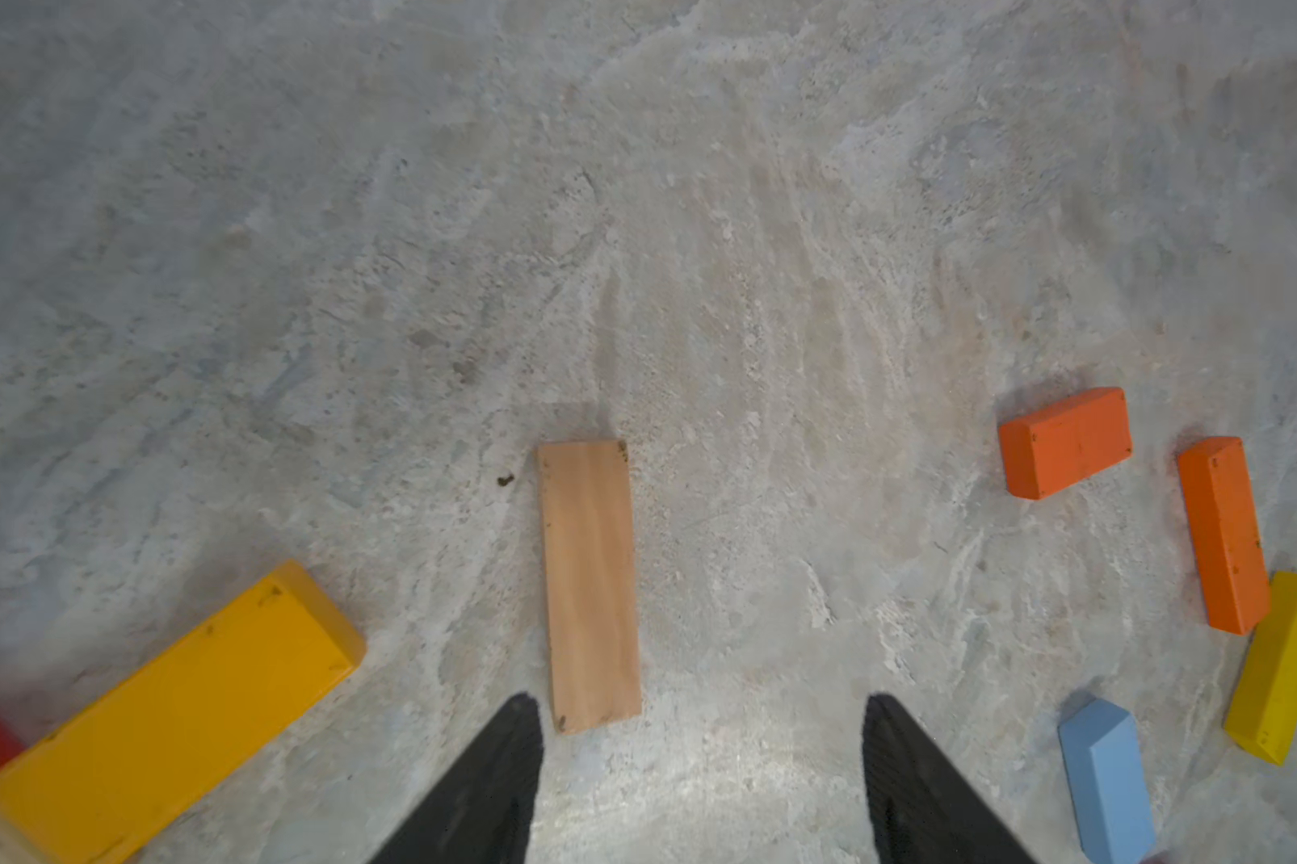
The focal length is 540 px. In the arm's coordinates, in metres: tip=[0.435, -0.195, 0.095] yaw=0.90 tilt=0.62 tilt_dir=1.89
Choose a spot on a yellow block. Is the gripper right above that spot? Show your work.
Yellow block: at (89, 794)
Where the gripper would land: (623, 606)
Error right in the picture ≈ -0.115 m
Error up in the picture ≈ -0.025 m
Picture right, in the arm's axes = (cos(yaw), sin(yaw)) = (cos(0.90), sin(0.90)) = (0.622, 0.783)
Picture up, in the arm's axes = (-sin(yaw), cos(yaw)) = (-0.783, 0.622)
Move = error right × picture right + error up × picture up = -0.115 × (0.622, 0.783) + (-0.025) × (-0.783, 0.622) = (-0.052, -0.106) m
Target = tip + move = (0.435, -0.195) + (-0.052, -0.106) = (0.383, -0.301) m
Distance to move = √((-0.052)² + (-0.106)²) = 0.118 m
Lined up (within 0.02 m)? 0.118 ≥ 0.02, so no
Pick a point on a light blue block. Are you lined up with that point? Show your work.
Light blue block: at (1101, 751)
Where the gripper would land: (623, 606)
Error right in the picture ≈ 0.207 m
Error up in the picture ≈ -0.082 m
Picture right, in the arm's axes = (cos(yaw), sin(yaw)) = (cos(0.90), sin(0.90)) = (0.622, 0.783)
Picture up, in the arm's axes = (-sin(yaw), cos(yaw)) = (-0.783, 0.622)
Move = error right × picture right + error up × picture up = 0.207 × (0.622, 0.783) + (-0.082) × (-0.783, 0.622) = (0.193, 0.111) m
Target = tip + move = (0.435, -0.195) + (0.193, 0.111) = (0.628, -0.084) m
Distance to move = √(0.193² + 0.111²) = 0.223 m
Lined up (within 0.02 m)? 0.223 ≥ 0.02, so no
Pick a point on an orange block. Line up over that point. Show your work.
Orange block: at (1064, 442)
Where the gripper would land: (623, 606)
Error right in the picture ≈ 0.183 m
Error up in the picture ≈ 0.042 m
Picture right, in the arm's axes = (cos(yaw), sin(yaw)) = (cos(0.90), sin(0.90)) = (0.622, 0.783)
Picture up, in the arm's axes = (-sin(yaw), cos(yaw)) = (-0.783, 0.622)
Move = error right × picture right + error up × picture up = 0.183 × (0.622, 0.783) + 0.042 × (-0.783, 0.622) = (0.081, 0.169) m
Target = tip + move = (0.435, -0.195) + (0.081, 0.169) = (0.516, -0.026) m
Distance to move = √(0.081² + 0.169²) = 0.187 m
Lined up to begin with (within 0.02 m)? 0.187 ≥ 0.02, so no
